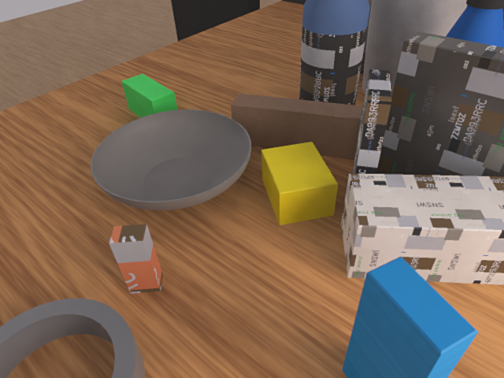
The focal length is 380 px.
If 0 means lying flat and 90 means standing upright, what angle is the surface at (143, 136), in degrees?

45

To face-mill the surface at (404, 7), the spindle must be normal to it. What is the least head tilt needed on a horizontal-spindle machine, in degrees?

1

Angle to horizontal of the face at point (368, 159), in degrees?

90

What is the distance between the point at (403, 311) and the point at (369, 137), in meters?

0.149

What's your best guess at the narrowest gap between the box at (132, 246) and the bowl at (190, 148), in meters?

0.040

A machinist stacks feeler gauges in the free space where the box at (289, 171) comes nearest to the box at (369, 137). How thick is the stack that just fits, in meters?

0.012

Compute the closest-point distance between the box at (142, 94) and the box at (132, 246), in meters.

0.203

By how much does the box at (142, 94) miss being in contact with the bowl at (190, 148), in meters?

0.025

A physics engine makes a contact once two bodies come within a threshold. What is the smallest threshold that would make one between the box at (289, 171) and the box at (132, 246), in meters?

0.100

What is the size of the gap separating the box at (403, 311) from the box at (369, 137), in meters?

0.120

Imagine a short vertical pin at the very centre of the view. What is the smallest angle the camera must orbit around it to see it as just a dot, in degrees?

49

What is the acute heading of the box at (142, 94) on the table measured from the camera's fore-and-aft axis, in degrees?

39

